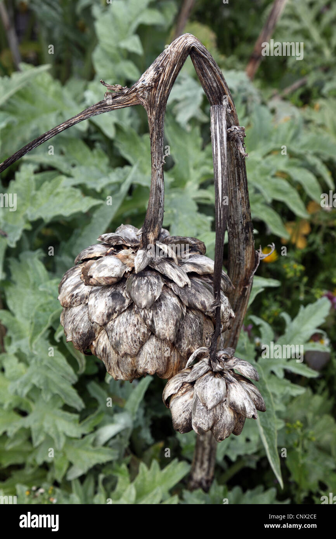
How far does the camera sit from the grey dried petal @ (113, 359) in inches? Approx. 18 in.
For point (236, 266) and point (153, 217), which is farther from the camera? Point (236, 266).
Where along the depth axis is point (186, 331), counting from the camera in inches? Approx. 17 in.
Tell me how far into the scene point (155, 368) sits, measured from the camera. Measure in inches. Approx. 17 in.
How far is point (186, 331) away from the grey dried petal @ (113, 359) in inches? Approx. 2 in.
Calculate the distance from point (155, 368) to point (153, 217). Measure in inches. Approx. 4 in.
